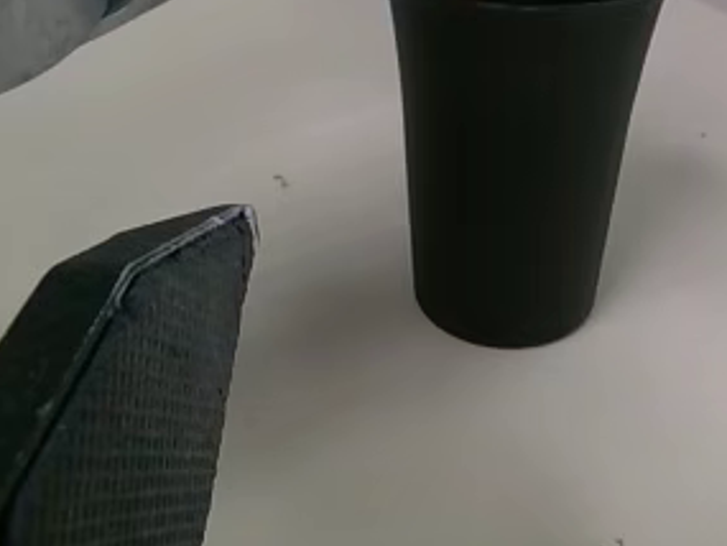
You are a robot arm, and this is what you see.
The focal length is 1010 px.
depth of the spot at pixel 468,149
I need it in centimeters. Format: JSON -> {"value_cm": 25.7}
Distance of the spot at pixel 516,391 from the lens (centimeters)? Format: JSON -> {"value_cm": 28.6}
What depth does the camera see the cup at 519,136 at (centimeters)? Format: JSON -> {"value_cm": 25.1}
